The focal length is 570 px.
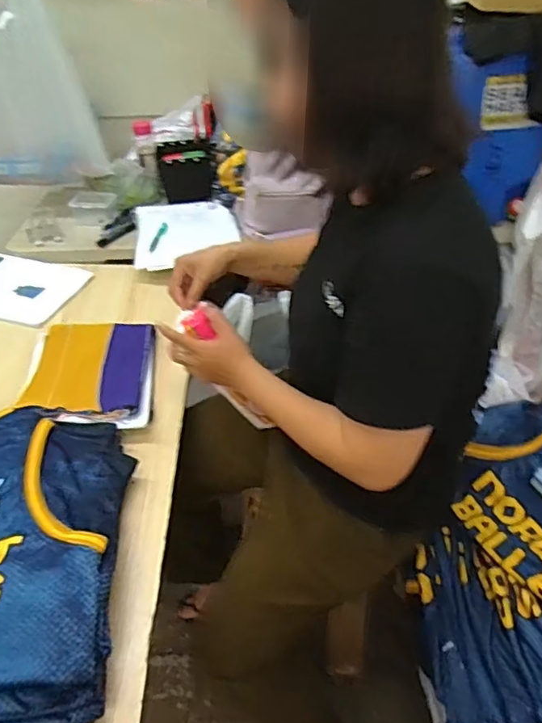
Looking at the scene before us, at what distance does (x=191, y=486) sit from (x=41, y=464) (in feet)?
1.467

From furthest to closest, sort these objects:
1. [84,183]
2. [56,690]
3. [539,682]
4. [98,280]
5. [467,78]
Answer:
[84,183]
[98,280]
[467,78]
[539,682]
[56,690]

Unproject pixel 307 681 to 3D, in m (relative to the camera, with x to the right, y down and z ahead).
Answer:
(0.074, 0.653, 1.152)

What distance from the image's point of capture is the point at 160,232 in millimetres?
1341

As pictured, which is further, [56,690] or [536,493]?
[536,493]

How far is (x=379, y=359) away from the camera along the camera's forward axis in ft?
2.164

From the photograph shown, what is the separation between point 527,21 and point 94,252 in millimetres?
1041

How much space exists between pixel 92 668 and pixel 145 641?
0.101 metres

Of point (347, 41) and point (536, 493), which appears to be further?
point (536, 493)

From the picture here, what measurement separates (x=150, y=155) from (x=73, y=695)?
1.303 metres

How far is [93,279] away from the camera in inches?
50.33

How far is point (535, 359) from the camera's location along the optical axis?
1.245 metres

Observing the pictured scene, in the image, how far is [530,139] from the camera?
116.3 cm

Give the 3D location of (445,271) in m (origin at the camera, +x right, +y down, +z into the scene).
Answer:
(0.194, -0.101, 0.631)

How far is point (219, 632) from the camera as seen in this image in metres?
0.886

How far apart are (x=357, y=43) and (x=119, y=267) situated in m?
0.846

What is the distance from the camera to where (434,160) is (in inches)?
24.42

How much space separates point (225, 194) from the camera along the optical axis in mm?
1463

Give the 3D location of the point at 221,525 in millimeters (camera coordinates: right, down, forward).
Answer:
(-106, 353, 1220)

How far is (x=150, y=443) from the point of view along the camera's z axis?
897 millimetres

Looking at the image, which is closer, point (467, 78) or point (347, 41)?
point (347, 41)

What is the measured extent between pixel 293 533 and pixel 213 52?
133.3cm

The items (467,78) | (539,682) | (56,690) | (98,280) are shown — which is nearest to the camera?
(56,690)
